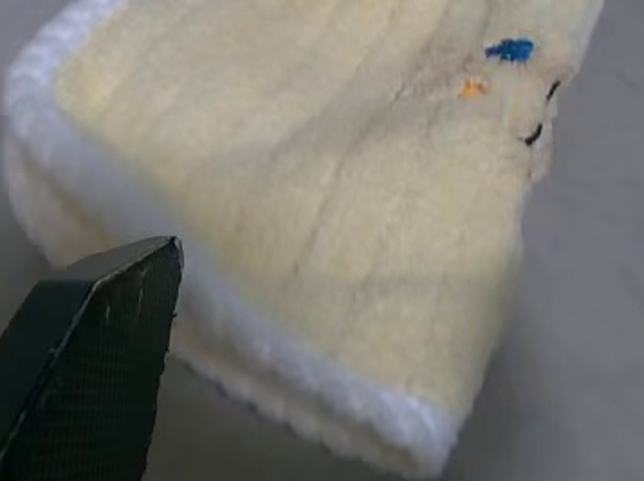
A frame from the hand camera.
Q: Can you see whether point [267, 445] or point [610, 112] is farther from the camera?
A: point [610, 112]
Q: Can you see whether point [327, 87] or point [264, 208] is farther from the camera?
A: point [327, 87]
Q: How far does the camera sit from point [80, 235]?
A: approx. 5.3 inches
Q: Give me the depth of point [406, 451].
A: approx. 4.8 inches
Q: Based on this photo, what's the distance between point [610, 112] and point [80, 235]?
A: approx. 5.2 inches
